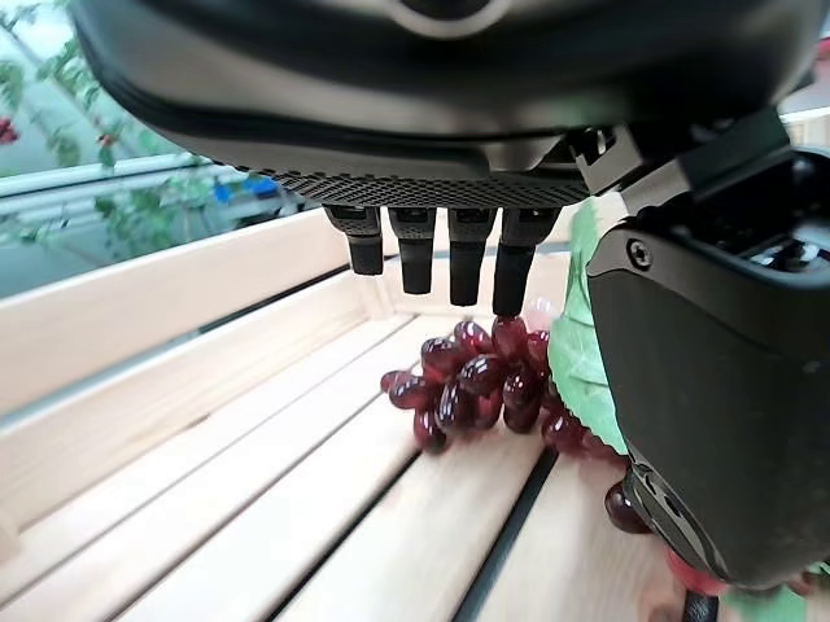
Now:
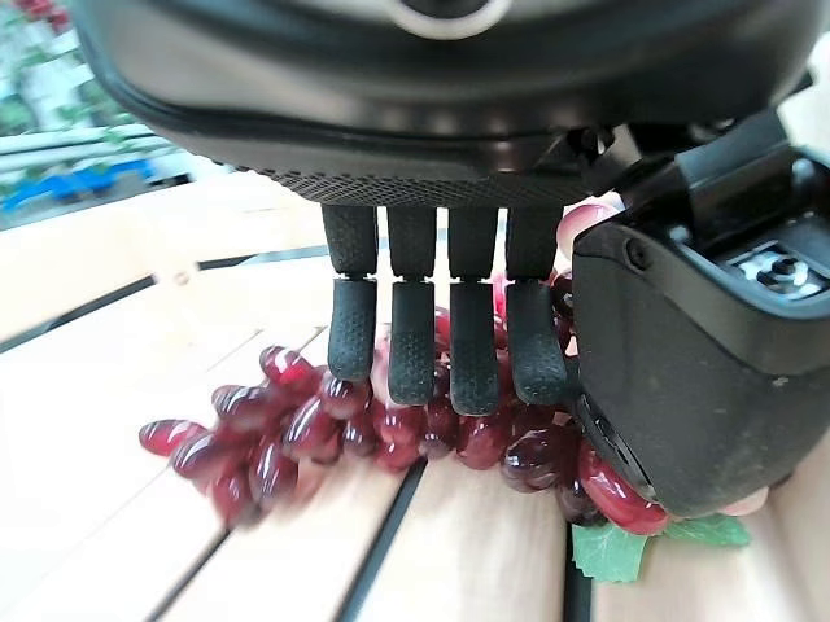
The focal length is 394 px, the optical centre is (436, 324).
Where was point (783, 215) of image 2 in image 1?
on the gripper
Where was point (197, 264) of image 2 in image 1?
hidden
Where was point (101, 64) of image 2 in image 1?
on the gripper
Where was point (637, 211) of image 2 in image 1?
on the gripper
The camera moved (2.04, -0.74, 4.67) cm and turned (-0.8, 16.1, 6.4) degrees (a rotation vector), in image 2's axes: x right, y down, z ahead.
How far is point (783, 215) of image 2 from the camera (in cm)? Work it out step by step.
In image 1: it moves with the camera, so can't triangulate
Estimated depth: about 5.7 cm
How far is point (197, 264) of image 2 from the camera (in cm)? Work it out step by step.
In image 1: hidden, so can't triangulate
Estimated depth: about 35.6 cm
